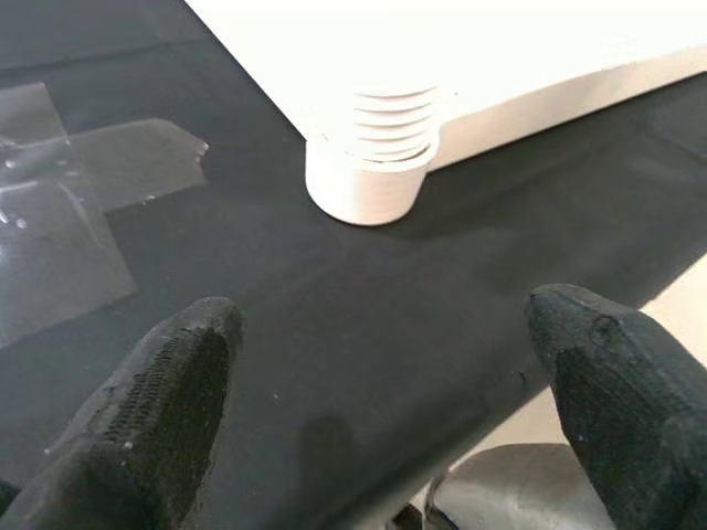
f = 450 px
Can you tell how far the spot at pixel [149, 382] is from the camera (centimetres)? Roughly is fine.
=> 7
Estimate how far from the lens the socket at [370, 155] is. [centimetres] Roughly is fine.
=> 19
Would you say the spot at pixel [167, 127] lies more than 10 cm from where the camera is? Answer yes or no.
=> yes
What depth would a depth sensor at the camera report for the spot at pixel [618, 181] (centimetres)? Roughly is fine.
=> 29
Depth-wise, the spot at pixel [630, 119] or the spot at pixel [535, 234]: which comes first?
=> spot at pixel [535, 234]
